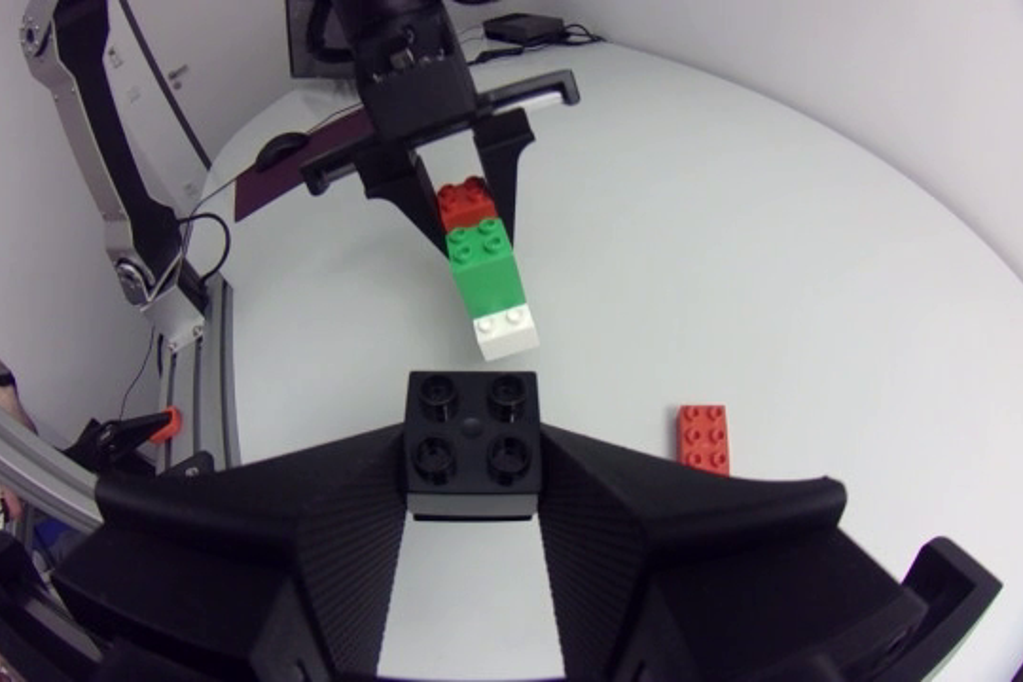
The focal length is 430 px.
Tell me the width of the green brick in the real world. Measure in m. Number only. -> 0.029
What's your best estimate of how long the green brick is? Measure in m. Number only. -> 0.046
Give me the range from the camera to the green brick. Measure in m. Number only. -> 0.212
